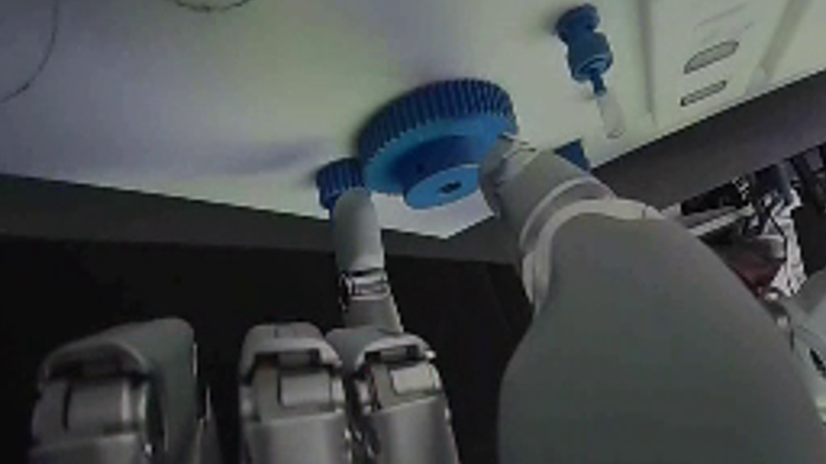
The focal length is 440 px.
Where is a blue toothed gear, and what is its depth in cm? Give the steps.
Pixel: (427, 146)
Endpoints: (362, 169), (515, 119)
Size in the image = sqrt((515 - 362)**2 + (169 - 119)**2) = 161 px
True size ~ 5.7 cm
Depth = focal length * true size / size in the image = 440 * 5.7 / 161 = 15.6 cm
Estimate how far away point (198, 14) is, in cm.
7.5
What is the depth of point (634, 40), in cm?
14.5
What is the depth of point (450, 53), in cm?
12.5
